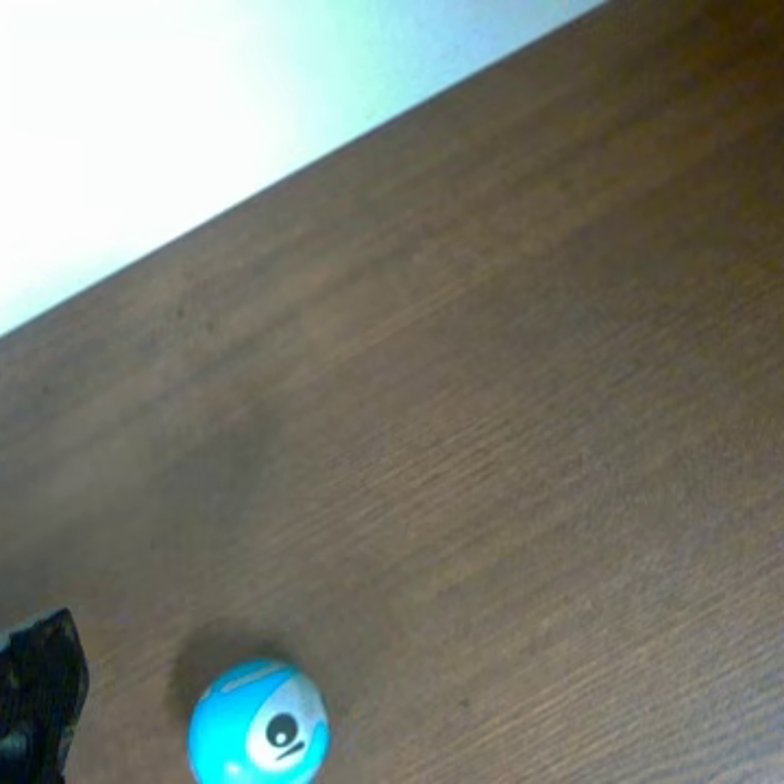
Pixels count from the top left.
[INFO] the blue ball fingertip range: 0.22 metres.
